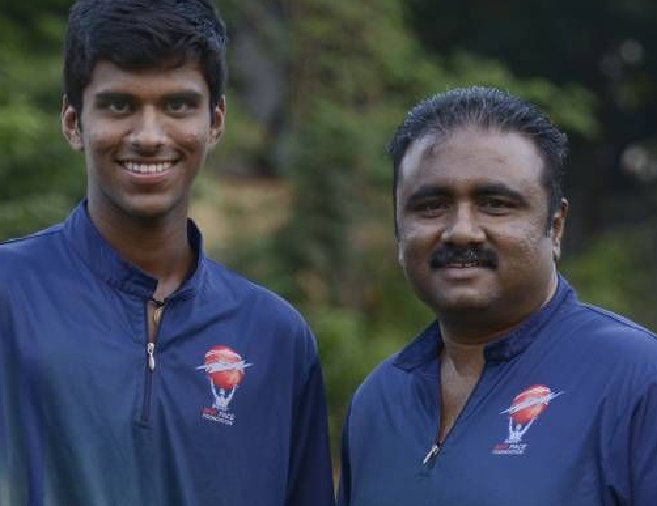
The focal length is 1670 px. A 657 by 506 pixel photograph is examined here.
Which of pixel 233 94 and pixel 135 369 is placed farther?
pixel 233 94

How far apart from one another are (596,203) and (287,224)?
398 inches

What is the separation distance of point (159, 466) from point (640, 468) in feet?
3.48

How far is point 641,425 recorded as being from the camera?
138 inches

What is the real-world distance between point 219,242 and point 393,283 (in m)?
1.63

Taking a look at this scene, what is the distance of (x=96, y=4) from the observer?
3.80m

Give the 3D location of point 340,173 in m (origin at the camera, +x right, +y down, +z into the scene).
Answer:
(0.11, -0.68, 14.14)

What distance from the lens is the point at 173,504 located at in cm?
375

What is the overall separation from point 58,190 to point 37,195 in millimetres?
239

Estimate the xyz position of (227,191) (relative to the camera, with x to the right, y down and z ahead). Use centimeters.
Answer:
(-91, -55, 1496)

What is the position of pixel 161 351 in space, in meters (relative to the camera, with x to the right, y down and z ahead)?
(-0.38, 0.22, 3.81)

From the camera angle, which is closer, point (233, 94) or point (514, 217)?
point (514, 217)

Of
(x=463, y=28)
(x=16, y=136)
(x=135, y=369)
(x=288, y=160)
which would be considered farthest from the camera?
(x=463, y=28)

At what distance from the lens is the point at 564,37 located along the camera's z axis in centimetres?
2229

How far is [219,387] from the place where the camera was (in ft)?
12.8

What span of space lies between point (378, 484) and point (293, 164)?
1043cm

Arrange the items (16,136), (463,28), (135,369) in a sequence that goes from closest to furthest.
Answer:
(135,369) < (16,136) < (463,28)

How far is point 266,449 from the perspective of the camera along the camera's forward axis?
3.98 m

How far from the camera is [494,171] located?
3.79m

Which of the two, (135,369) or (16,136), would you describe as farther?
(16,136)

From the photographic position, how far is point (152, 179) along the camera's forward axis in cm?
382

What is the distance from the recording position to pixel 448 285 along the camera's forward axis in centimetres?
382

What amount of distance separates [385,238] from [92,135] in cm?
1076
